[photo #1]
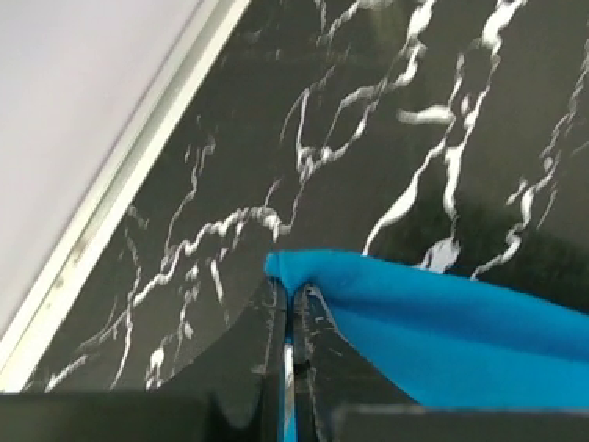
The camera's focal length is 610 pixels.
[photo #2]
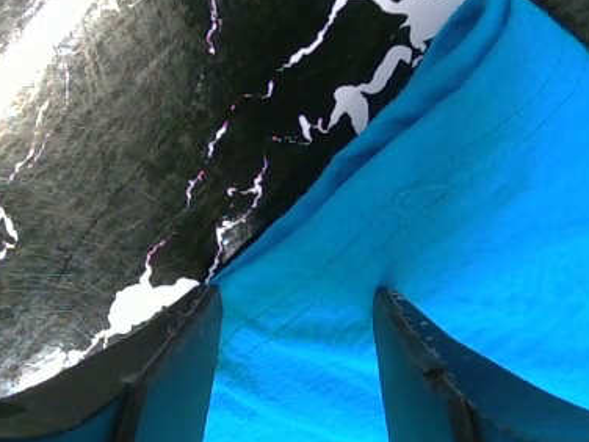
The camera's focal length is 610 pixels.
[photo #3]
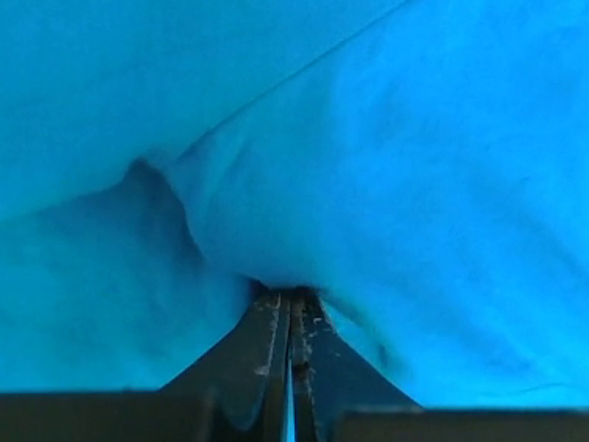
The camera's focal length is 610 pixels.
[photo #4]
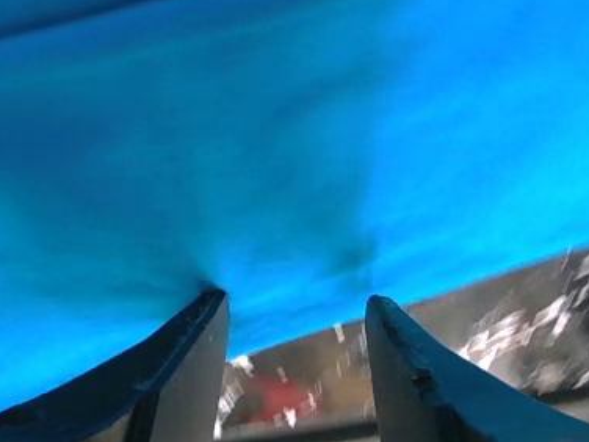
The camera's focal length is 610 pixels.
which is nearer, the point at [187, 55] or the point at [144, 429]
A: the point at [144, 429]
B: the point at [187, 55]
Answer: A
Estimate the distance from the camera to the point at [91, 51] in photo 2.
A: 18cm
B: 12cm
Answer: B
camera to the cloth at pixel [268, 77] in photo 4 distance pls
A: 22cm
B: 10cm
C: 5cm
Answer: B
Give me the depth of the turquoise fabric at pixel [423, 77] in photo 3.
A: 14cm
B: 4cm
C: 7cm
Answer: A
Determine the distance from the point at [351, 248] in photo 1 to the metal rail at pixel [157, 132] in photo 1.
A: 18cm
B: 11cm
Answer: B
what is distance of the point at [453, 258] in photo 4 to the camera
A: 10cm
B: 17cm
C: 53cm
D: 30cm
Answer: B
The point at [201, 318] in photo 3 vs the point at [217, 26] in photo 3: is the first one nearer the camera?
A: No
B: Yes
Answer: A
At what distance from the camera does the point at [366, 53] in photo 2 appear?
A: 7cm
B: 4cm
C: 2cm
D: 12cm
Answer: D
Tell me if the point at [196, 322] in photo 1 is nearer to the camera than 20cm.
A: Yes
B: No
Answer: B
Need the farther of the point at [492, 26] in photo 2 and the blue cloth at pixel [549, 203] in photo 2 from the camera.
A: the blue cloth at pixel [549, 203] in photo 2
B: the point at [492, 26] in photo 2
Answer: A
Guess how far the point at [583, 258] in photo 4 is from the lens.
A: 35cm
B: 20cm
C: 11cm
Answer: B
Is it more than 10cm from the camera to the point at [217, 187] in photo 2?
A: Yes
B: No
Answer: A
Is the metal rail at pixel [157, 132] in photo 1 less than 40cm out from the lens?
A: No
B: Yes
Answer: B
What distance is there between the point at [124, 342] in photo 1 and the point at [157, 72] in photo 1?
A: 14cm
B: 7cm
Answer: A
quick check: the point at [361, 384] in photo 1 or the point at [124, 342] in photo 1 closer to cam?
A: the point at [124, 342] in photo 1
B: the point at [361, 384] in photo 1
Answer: B
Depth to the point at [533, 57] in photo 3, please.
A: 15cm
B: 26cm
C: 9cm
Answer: A
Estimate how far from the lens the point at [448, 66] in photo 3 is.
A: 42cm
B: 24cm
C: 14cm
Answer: C
